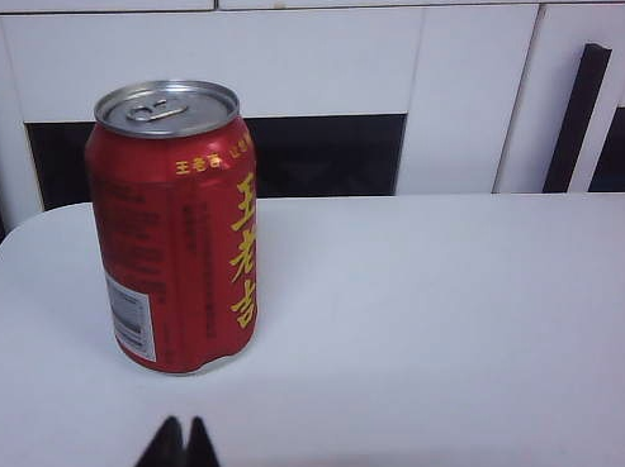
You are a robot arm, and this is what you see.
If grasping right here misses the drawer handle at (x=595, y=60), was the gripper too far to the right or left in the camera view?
left

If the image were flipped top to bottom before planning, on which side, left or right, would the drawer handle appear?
right

